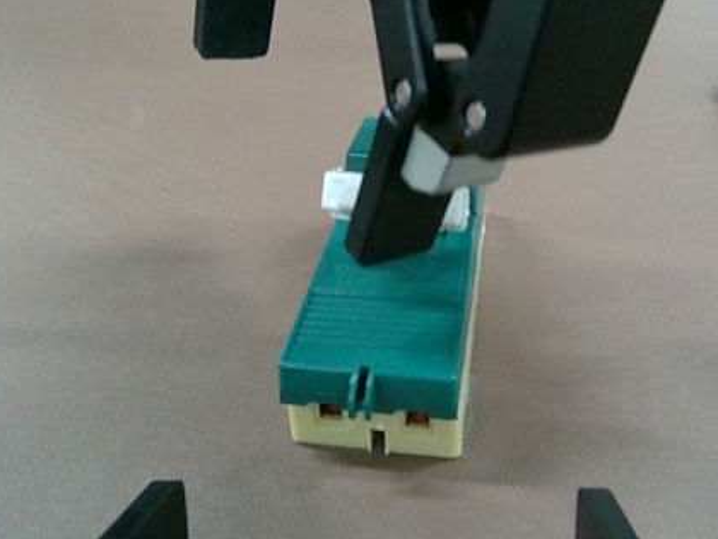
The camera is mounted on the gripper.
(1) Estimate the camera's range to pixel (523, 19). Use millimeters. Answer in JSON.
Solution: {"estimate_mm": 116}
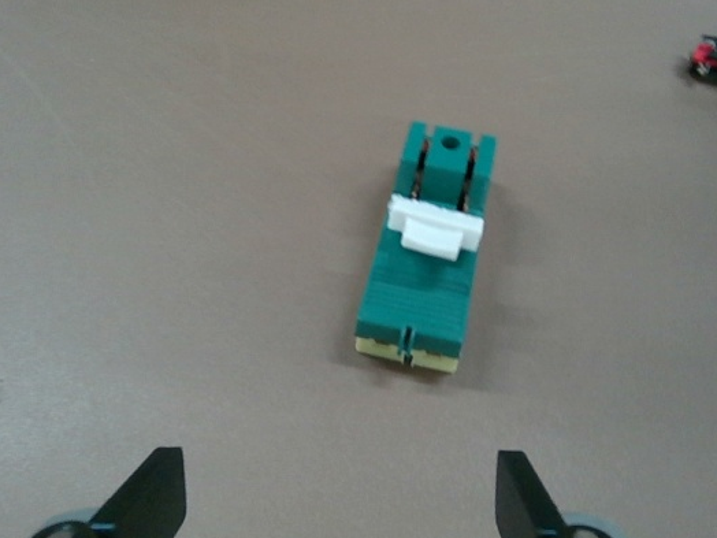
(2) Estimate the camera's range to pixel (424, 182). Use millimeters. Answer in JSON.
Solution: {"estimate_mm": 238}
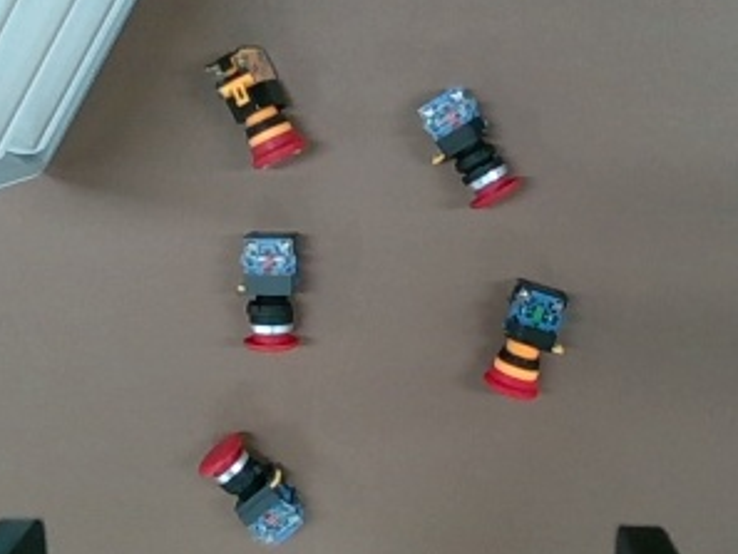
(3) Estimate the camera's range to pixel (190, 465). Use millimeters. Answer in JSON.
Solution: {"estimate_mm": 702}
